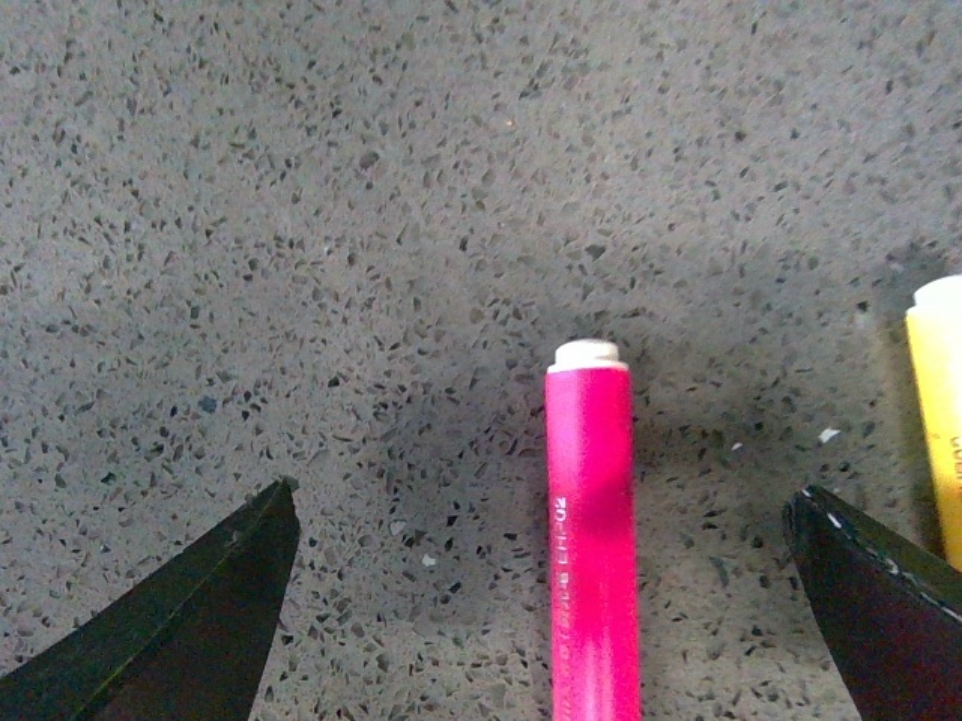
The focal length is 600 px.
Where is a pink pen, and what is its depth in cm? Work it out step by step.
Location: (595, 675)
Edges: (550, 532), (633, 529)
Size in the image = √((633 − 550)² + (532 − 529)²) = 83 px
Actual size ≈ 1.4 cm
Depth = focal length × actual size / size in the image = 600 × 1.4 / 83 = 10.1 cm
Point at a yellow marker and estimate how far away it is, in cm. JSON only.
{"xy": [934, 322], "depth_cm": 10.5}
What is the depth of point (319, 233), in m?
0.125
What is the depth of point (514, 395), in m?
0.117
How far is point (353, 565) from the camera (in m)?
0.117
